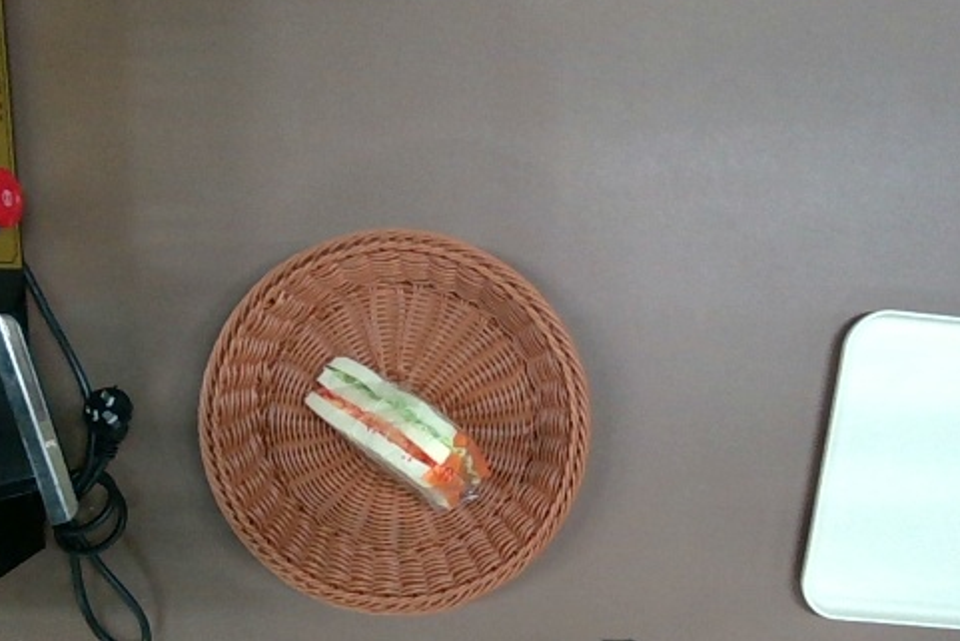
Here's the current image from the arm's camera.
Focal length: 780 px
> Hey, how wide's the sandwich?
Approximately 2.2 inches.
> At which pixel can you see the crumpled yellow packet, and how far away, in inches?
I don't see the crumpled yellow packet anywhere in the frame.
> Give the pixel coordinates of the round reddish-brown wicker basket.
<272, 490>
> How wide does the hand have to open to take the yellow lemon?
I don't see a yellow lemon.
